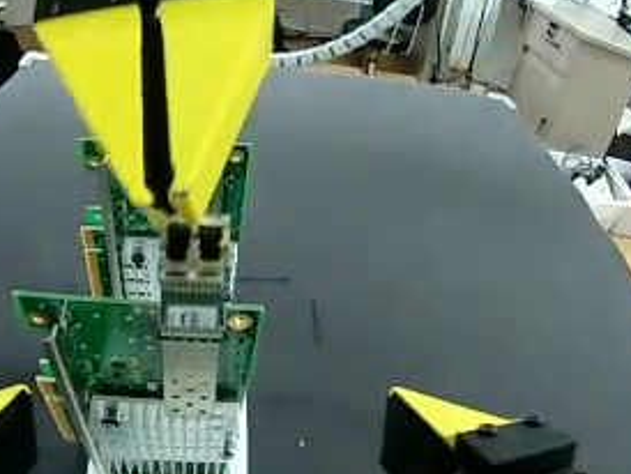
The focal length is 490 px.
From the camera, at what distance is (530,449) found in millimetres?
73

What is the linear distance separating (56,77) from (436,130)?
466 millimetres

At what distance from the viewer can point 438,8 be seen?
243.7 cm

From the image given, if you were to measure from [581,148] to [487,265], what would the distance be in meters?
1.888

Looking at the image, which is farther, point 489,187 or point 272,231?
point 489,187

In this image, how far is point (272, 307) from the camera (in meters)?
0.313

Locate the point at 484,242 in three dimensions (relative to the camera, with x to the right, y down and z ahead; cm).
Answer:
(15.1, 0.6, 41.1)

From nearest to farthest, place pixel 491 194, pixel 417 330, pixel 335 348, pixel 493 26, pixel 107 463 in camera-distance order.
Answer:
pixel 107 463
pixel 335 348
pixel 417 330
pixel 491 194
pixel 493 26

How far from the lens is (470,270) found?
38.0 cm

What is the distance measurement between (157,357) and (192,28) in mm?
89

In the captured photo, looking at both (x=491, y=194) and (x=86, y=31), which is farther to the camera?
(x=491, y=194)

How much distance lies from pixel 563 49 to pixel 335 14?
136.2 centimetres

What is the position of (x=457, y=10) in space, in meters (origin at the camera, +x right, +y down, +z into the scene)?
(0.830, -1.204, 2.378)

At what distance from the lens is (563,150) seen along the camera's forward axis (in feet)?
6.238

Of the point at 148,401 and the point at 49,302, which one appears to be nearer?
the point at 49,302

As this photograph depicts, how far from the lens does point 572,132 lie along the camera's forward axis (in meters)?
1.839

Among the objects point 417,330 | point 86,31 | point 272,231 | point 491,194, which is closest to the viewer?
point 86,31

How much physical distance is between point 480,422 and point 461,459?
0.016 meters

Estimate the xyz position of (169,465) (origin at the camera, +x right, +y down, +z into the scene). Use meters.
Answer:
(-0.057, 0.097, 0.180)

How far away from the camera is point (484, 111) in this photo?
63.4 centimetres

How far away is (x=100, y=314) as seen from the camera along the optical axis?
117 millimetres

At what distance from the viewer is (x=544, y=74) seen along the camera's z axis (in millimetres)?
1815
